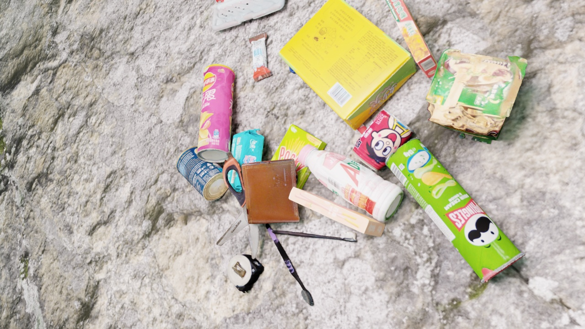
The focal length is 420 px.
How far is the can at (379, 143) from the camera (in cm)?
72.6
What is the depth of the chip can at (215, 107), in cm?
91.4
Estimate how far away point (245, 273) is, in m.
0.84
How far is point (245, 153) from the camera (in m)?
0.84
